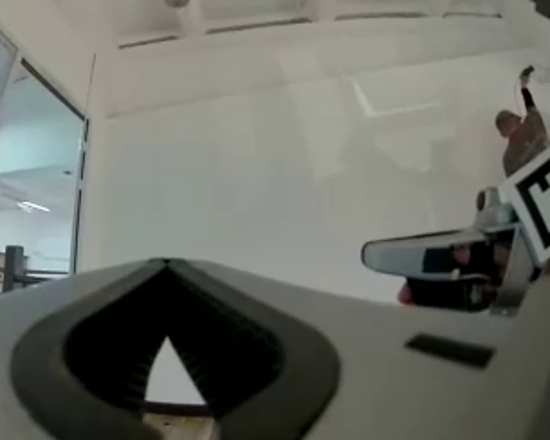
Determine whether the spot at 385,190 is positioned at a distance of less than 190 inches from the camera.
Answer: yes
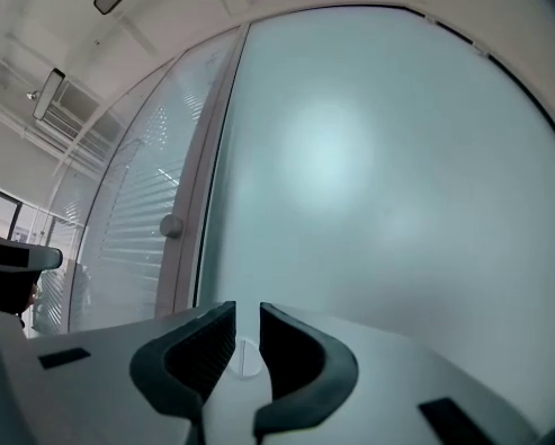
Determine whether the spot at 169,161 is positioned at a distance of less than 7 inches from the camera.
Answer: no
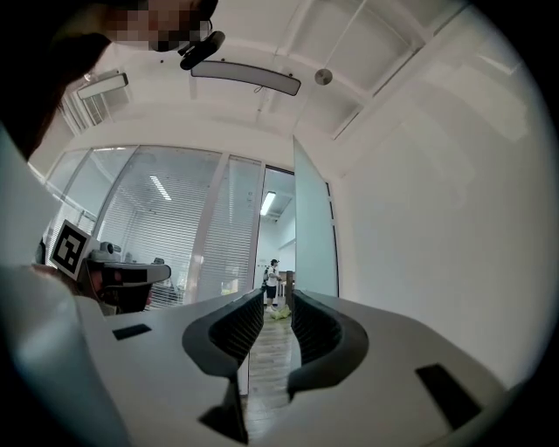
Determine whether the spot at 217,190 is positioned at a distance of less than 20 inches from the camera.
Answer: no
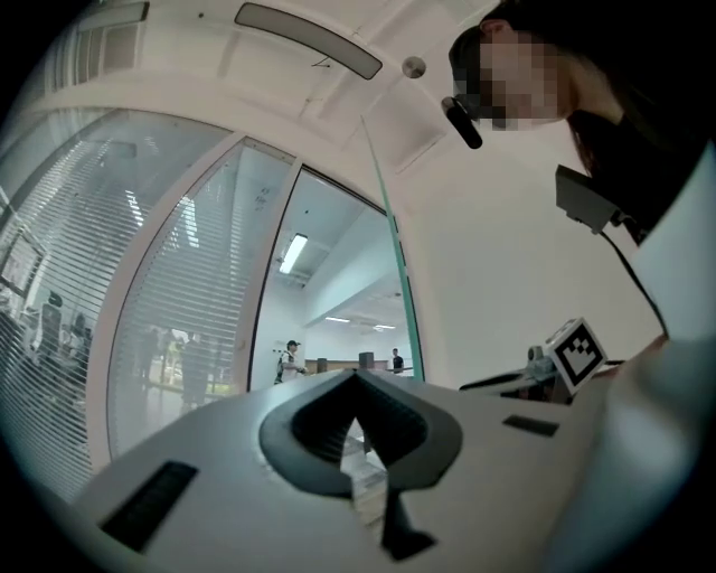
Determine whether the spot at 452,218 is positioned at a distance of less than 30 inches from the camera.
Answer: no
